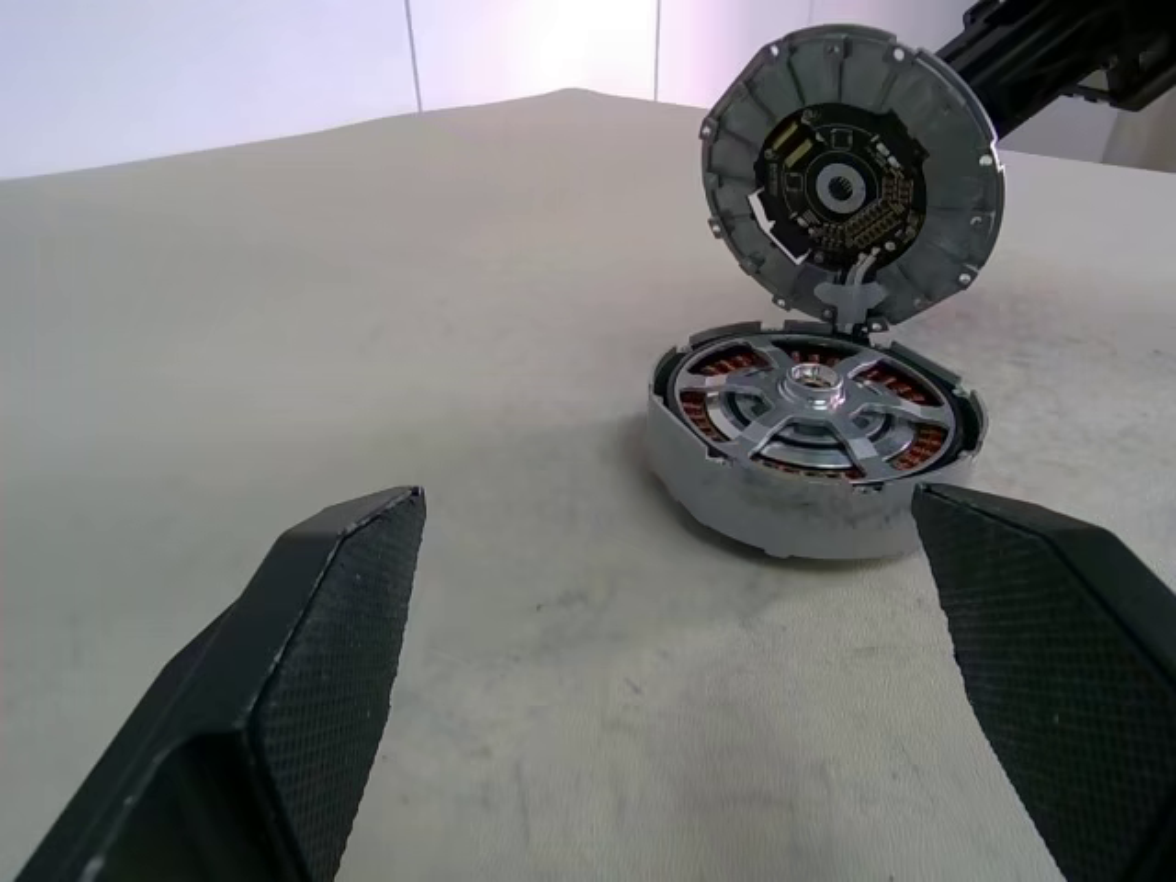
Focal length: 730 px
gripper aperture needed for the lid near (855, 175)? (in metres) 0.091m
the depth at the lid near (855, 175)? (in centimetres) 21.2cm
